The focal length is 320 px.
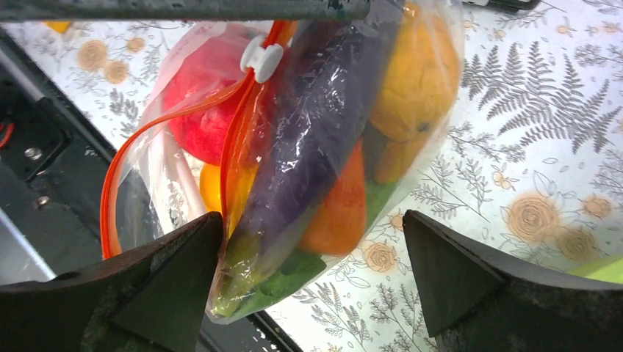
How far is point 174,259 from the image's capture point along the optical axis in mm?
99

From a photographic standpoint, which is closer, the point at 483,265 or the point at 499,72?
the point at 483,265

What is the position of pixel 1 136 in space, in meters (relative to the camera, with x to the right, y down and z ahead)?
(-0.360, -0.050, 0.362)

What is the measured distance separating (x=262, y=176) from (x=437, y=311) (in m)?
0.079

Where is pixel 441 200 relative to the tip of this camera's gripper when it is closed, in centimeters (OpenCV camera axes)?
(12.1, 0.2, 15.1)

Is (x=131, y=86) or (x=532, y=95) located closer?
(x=532, y=95)

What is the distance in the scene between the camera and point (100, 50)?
373 mm

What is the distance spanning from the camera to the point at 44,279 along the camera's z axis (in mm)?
339

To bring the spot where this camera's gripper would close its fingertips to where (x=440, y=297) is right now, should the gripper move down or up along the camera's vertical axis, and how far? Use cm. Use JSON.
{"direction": "down", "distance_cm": 2.2}

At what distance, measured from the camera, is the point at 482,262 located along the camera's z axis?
85mm

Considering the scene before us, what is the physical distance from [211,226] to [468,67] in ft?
0.974

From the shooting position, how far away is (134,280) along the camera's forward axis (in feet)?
0.260

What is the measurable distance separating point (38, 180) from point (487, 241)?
1.574 feet

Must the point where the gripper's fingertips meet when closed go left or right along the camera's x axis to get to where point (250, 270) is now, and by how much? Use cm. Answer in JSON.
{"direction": "left", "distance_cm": 2.5}

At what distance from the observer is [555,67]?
30.3 cm

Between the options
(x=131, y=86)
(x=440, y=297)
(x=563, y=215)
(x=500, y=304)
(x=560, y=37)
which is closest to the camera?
(x=500, y=304)

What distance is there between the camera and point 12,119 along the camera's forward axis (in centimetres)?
36.4

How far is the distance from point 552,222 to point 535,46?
0.171 metres

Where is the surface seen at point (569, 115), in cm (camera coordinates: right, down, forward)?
(24.0, -6.0, 29.6)

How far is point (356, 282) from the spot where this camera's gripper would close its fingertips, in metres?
0.175

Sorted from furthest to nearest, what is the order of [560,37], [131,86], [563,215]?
[131,86], [560,37], [563,215]

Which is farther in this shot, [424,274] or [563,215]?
[563,215]

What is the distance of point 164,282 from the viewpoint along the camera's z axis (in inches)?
3.67

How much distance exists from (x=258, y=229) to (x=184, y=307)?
0.037 metres

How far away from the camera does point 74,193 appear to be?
35.0cm

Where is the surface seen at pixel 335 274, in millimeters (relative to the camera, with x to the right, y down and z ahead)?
(20, 91, 303)

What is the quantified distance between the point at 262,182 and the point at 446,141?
241 mm
